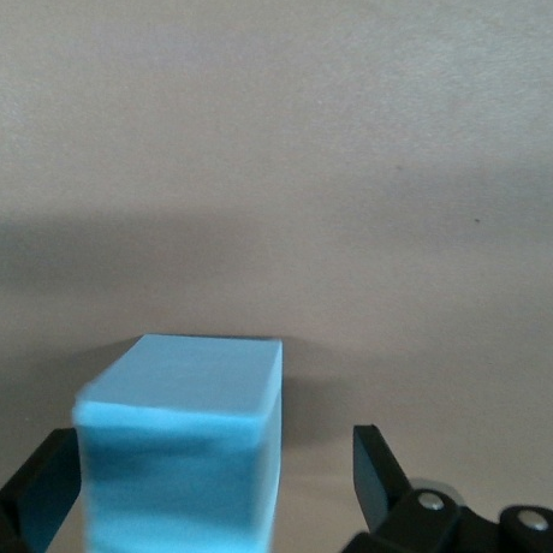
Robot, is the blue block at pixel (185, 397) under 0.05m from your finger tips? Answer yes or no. yes
